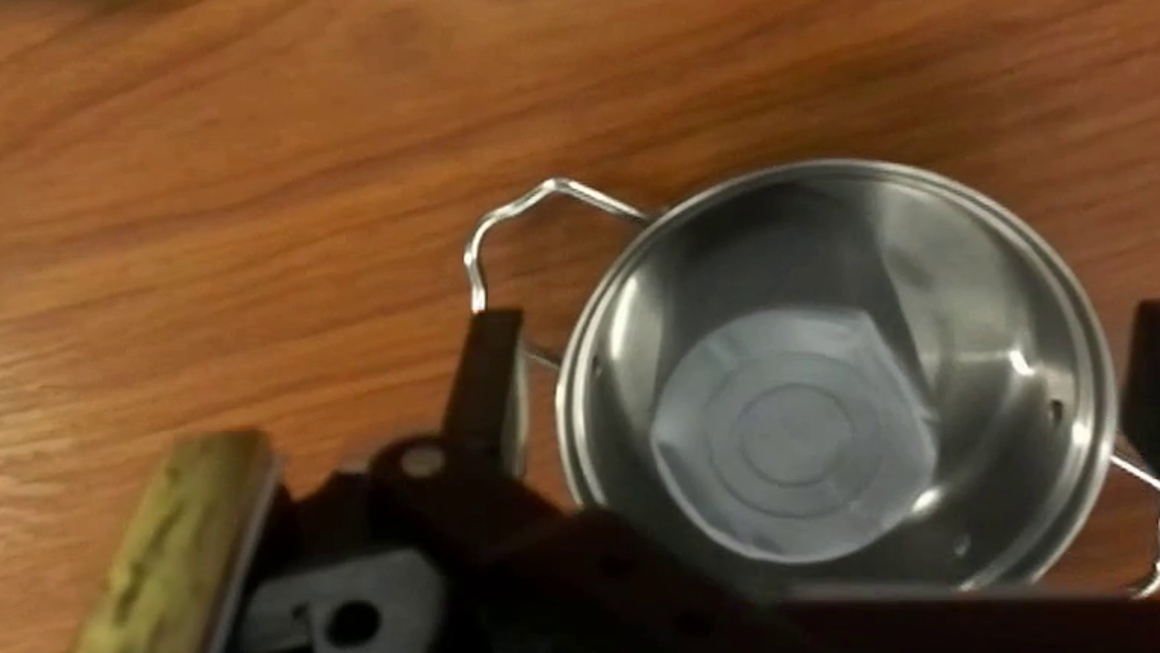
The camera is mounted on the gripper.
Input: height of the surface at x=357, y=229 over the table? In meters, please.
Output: 0.000 meters
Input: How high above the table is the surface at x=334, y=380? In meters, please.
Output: 0.000 meters
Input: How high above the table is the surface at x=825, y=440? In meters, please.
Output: 0.071 meters
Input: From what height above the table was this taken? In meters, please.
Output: 0.220 meters
